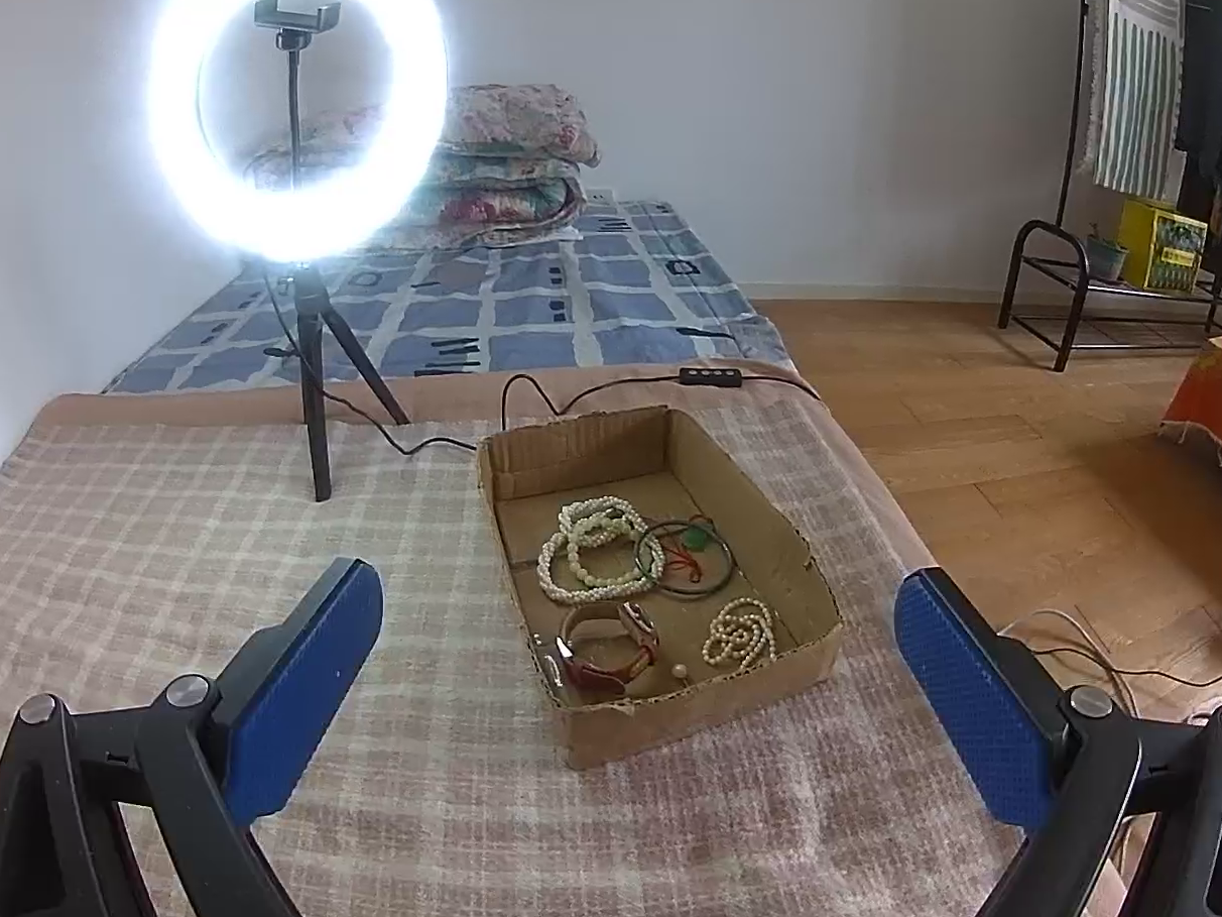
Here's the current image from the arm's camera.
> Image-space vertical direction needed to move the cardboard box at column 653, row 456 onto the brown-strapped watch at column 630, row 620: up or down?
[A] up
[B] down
[B]
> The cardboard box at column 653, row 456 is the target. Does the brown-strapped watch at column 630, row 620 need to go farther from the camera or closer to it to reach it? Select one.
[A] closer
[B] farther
[B]
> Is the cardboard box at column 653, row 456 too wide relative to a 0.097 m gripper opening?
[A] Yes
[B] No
[A]
